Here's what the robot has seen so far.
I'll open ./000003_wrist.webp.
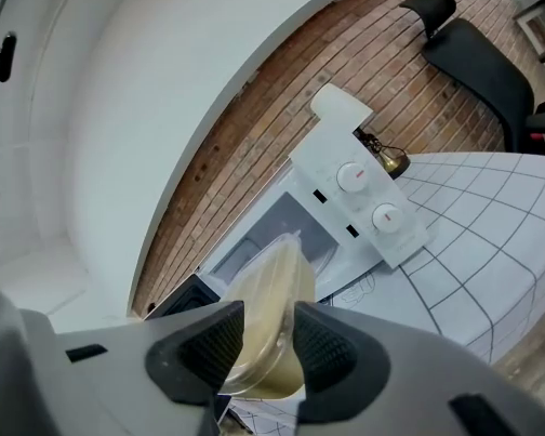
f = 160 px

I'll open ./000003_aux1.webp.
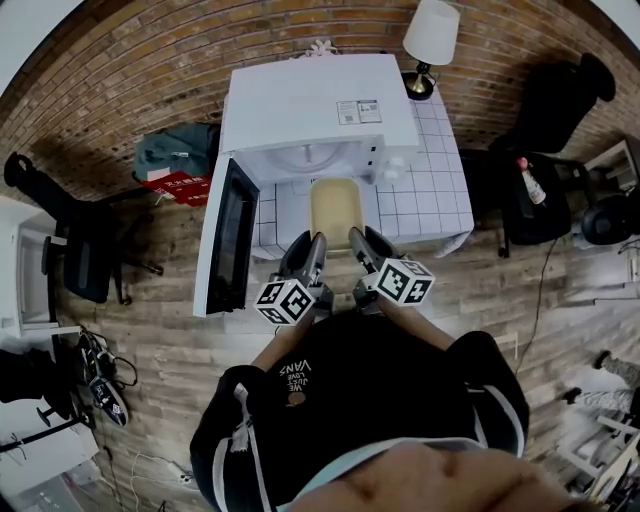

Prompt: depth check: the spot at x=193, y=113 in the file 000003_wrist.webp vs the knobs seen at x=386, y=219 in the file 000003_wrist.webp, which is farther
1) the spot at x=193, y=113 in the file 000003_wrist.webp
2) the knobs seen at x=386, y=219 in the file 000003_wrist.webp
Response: 1

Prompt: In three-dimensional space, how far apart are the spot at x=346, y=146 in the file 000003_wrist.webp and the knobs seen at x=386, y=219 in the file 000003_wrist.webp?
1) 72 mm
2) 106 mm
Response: 2

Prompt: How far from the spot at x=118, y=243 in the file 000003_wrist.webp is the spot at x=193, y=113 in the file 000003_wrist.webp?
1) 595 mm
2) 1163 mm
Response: 2

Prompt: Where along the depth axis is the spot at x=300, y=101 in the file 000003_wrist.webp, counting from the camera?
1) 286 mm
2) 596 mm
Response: 2

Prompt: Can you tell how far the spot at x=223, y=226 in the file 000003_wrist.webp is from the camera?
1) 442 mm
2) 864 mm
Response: 2

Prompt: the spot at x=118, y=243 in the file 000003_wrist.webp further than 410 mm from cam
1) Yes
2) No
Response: 1

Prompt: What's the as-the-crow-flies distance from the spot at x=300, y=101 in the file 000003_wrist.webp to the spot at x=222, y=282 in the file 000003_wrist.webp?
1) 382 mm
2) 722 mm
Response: 2

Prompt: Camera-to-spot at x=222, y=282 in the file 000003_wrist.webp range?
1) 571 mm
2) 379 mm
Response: 2

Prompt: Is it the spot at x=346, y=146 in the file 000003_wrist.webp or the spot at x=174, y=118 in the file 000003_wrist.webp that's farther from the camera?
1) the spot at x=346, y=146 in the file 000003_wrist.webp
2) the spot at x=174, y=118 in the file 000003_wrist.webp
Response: 2

